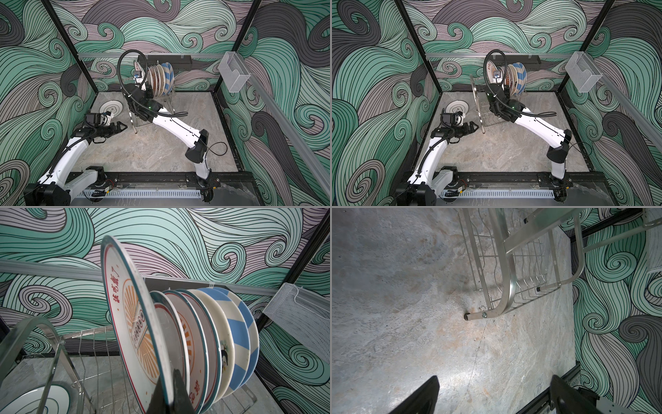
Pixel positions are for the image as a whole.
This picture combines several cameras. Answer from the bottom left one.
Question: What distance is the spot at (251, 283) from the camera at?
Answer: 0.539 meters

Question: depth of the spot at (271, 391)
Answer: 0.596 meters

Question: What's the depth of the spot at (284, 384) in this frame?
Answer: 0.551 meters

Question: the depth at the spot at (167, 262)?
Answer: 0.441 meters

